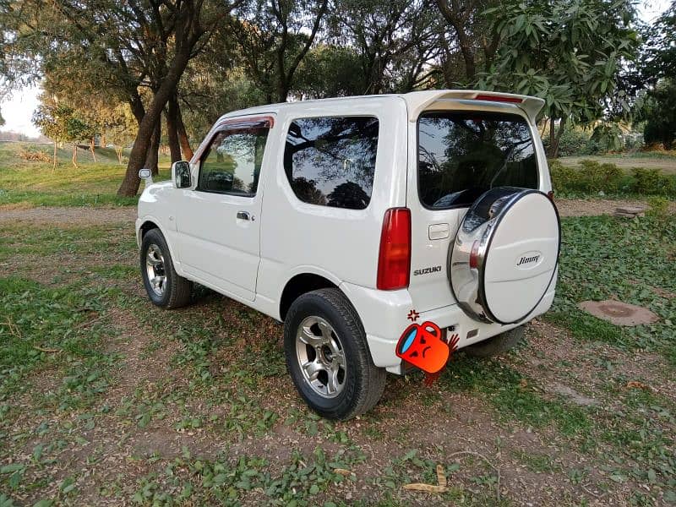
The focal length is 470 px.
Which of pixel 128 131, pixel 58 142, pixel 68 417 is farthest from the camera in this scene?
pixel 128 131

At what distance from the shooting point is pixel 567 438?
2.82 m

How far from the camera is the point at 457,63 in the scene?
15.6m

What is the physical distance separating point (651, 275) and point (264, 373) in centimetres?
487

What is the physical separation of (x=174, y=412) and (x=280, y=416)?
0.69 m

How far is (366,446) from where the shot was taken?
2.75 meters

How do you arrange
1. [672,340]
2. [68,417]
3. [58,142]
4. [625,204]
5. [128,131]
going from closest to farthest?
1. [68,417]
2. [672,340]
3. [625,204]
4. [58,142]
5. [128,131]

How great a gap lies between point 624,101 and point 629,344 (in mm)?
2680

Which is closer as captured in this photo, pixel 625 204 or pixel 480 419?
pixel 480 419

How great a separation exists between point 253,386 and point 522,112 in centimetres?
266

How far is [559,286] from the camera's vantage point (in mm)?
5320

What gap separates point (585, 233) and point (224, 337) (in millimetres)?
6038

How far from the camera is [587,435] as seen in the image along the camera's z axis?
2840 mm

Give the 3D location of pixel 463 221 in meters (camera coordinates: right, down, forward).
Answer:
(0.71, -0.18, 2.66)

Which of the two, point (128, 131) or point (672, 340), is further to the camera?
point (128, 131)

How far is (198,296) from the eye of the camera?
5016 millimetres

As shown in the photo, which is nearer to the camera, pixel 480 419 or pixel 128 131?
pixel 480 419

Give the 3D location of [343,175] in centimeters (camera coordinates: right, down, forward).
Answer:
(3, -46, 279)

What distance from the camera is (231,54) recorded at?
16.3 meters

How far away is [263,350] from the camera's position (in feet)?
12.8

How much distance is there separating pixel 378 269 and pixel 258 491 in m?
1.29

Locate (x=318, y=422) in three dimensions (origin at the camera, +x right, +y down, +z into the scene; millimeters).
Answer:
(-125, 1062, 2971)

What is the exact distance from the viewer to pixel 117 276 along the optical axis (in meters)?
5.71
